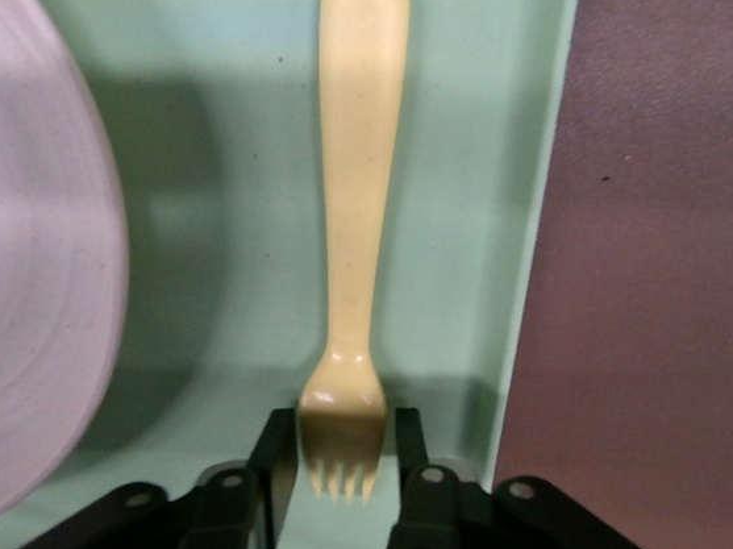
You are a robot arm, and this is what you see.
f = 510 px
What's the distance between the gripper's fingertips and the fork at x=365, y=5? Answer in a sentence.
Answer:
That's about 0.125 m.
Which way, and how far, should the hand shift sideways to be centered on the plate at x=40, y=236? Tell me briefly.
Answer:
Roughly 0.084 m left for the plate at x=40, y=236.
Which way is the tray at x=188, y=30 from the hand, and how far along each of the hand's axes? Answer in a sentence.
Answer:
Travel 0.037 m left, 0.118 m up and 0.024 m back.
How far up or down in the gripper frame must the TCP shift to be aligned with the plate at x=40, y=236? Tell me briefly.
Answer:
Target offset 0.066 m up.
